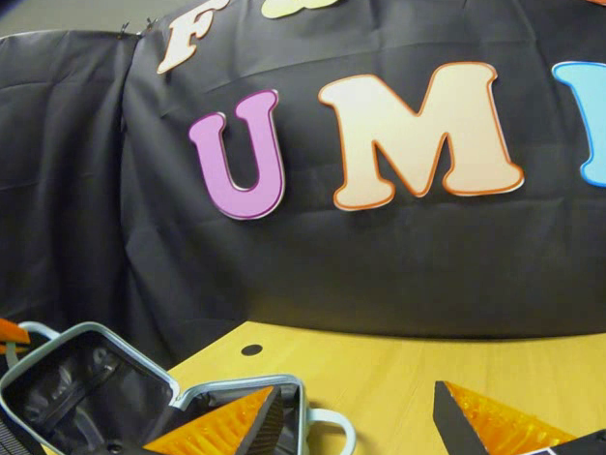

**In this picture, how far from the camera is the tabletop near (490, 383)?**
16.1 inches.

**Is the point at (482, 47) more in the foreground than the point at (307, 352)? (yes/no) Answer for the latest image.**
yes

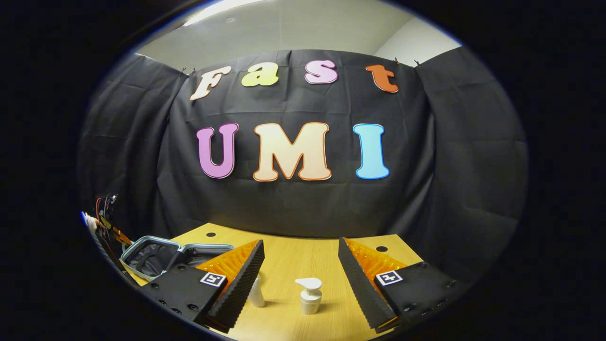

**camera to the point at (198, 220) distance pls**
30.5 inches, roughly.

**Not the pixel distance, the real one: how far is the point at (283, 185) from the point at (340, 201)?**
roughly 11.1 inches

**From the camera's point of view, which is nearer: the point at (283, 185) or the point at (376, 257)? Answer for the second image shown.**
The point at (376, 257) is nearer.

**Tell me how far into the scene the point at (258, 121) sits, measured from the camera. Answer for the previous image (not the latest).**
Maybe 26.1 inches.

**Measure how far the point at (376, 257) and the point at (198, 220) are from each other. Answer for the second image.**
Around 40.9 inches, point to point.

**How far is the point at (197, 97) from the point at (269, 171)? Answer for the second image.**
The distance is about 34.1 inches.

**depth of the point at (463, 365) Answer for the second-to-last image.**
Somewhere near 19.2 inches.

